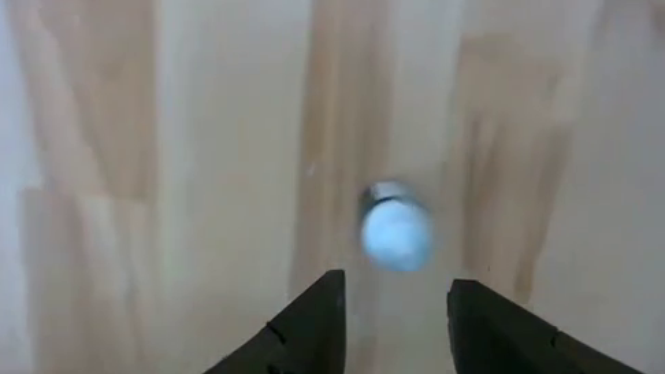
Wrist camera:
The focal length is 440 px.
Question: Does the small bottle fit in 1cm of space side to side?
Answer: No.

Question: Give me the range from the camera to the small bottle.
Answer: Around 13.6cm.

